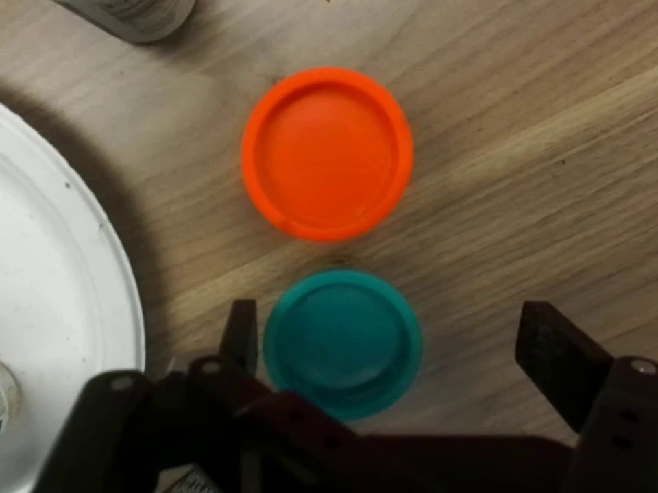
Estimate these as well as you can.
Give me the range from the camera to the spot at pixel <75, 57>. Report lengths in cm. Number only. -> 19.2
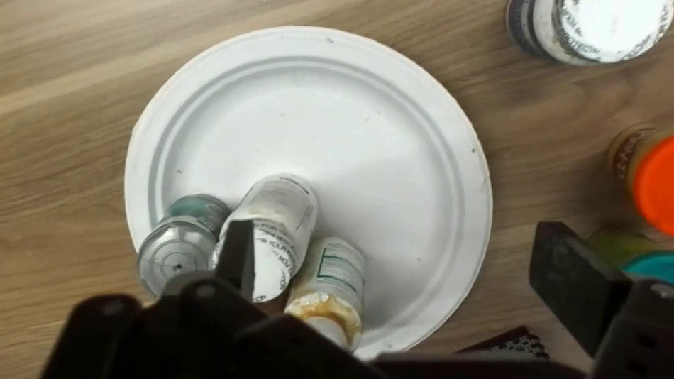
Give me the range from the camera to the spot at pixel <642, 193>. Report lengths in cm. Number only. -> 25.3
